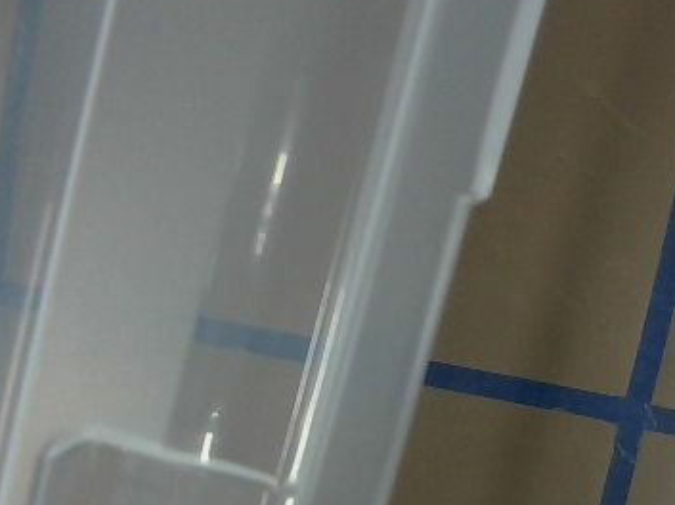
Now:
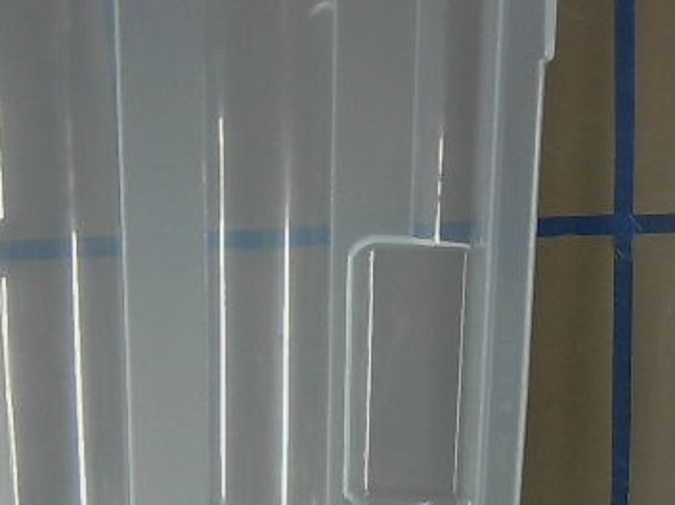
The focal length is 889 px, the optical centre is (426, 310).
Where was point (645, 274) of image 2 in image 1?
[648, 485]
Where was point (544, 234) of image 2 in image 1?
[523, 401]
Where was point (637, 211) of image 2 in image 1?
[657, 401]
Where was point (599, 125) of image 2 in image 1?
[632, 280]
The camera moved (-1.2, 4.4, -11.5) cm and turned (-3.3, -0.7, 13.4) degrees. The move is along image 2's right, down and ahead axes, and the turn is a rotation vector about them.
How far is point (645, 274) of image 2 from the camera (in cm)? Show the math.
Same point in image 1: (648, 485)
Lens distortion: small
Without the rotation = (648, 485) rotated by (3.3, 0.7, -13.4) degrees = (686, 376)
Parallax in y = 376 - 274 = 102 px
Pixels from centre = 376 - 310 = 66 px
Depth = (focal length * move down - pixels from centre * move ahead) / parallax = (889 * 4.4 - 66 * (-11.5)) / 102 = (3911.6 - (-759)) / 102 = 4670.6 / 102 = 45.8 cm
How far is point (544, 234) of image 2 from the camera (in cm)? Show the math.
Same point in image 1: (523, 401)
Lens distortion: small
Without the rotation = (523, 401) rotated by (3.3, 0.7, -13.4) degrees = (546, 324)
Parallax in y = 324 - 234 = 90 px
Pixels from centre = 324 - 310 = 14 px
Depth = (focal length * move down - pixels from centre * move ahead) / parallax = (889 * 4.4 - 14 * (-11.5)) / 90 = (3911.6 - (-161)) / 90 = 4072.6 / 90 = 45.3 cm
